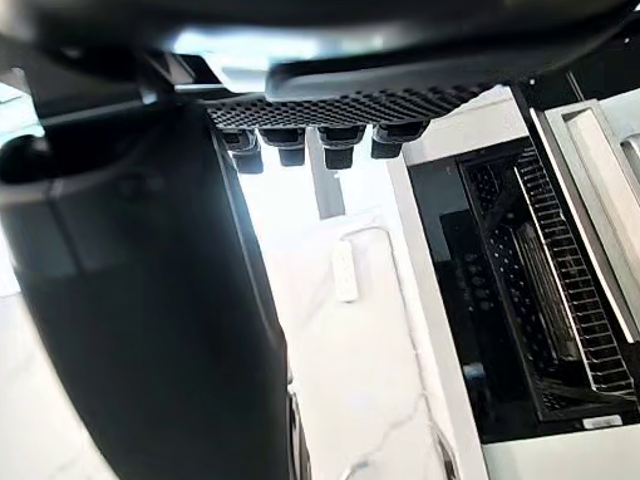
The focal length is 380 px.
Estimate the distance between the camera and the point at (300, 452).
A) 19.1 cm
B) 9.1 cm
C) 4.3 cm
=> B) 9.1 cm
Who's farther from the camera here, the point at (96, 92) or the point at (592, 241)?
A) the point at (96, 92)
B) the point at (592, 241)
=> B) the point at (592, 241)
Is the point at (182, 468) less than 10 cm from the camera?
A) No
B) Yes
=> B) Yes
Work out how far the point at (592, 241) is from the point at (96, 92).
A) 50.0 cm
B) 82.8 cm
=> A) 50.0 cm
